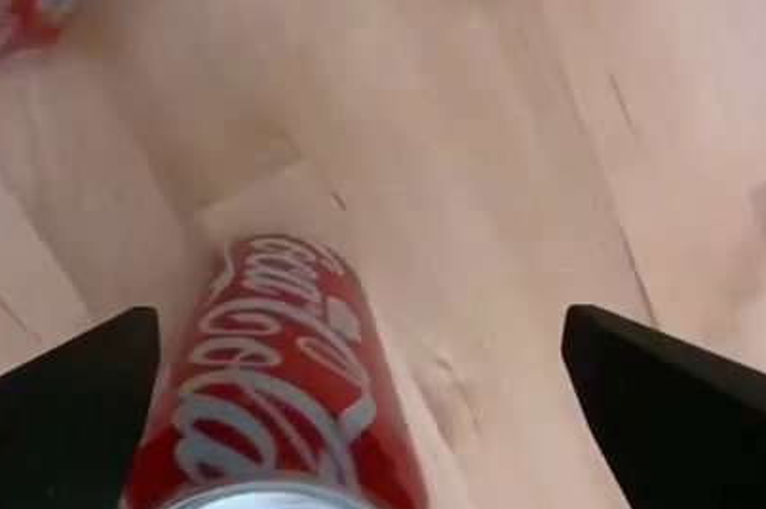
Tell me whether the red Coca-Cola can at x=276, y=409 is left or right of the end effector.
left

